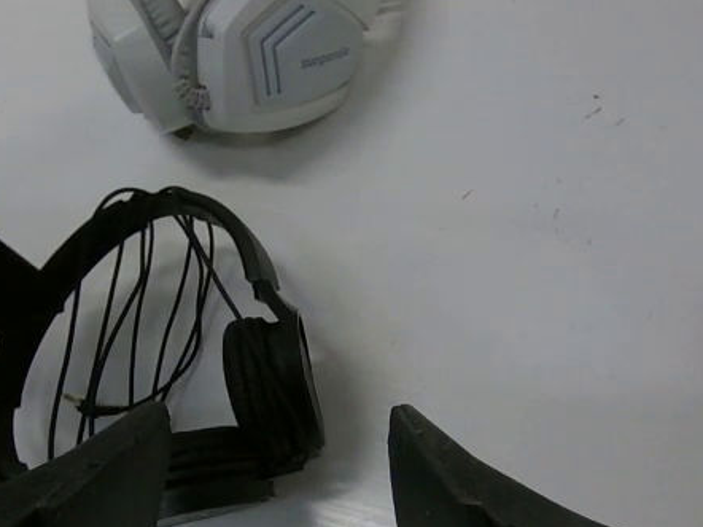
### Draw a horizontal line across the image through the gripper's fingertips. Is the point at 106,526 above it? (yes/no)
no

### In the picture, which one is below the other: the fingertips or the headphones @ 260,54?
the fingertips

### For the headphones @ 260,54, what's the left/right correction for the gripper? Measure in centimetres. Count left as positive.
+1.6

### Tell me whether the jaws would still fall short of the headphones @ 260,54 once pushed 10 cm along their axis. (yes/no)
yes

